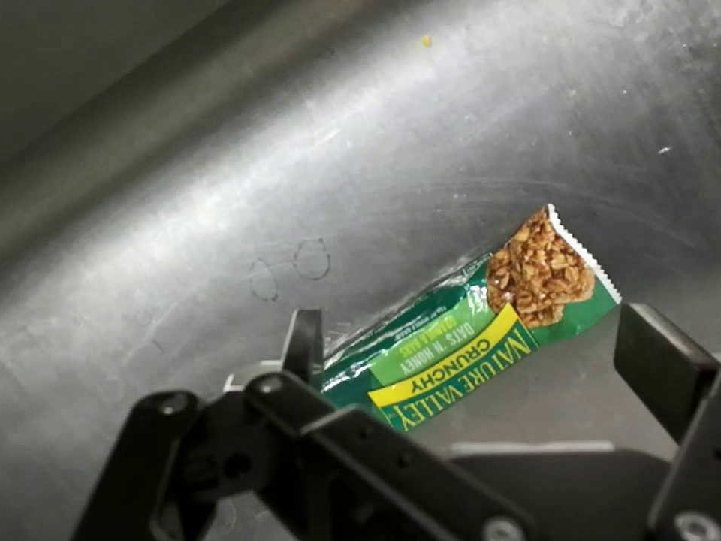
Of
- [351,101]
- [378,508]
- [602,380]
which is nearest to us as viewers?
[378,508]

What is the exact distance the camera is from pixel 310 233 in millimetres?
230

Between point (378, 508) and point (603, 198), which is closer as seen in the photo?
point (378, 508)

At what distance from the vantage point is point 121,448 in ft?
0.31

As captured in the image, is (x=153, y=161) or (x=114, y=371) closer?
(x=153, y=161)

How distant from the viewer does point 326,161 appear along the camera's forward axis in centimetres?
22.3

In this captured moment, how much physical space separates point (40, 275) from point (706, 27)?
0.924 feet

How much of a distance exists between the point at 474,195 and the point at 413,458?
0.516ft

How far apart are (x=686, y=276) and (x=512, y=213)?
78mm

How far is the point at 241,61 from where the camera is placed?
213 millimetres

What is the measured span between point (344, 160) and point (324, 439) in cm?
15.1

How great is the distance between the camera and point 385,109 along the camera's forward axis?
21.8cm

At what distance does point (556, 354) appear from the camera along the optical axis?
0.781 ft

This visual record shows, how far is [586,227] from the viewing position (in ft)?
0.74

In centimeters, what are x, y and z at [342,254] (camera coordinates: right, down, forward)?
(-0.8, -0.7, 23.1)

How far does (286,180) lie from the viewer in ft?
0.74

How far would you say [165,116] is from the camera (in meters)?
0.22

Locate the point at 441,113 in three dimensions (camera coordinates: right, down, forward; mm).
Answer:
(33, -63, 218)

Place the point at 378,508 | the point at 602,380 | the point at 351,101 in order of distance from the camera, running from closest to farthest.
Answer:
1. the point at 378,508
2. the point at 351,101
3. the point at 602,380

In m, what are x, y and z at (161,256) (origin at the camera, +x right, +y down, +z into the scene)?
(-0.084, -0.006, 0.233)

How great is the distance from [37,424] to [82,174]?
4.49 inches

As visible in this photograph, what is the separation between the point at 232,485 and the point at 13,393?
7.37 inches
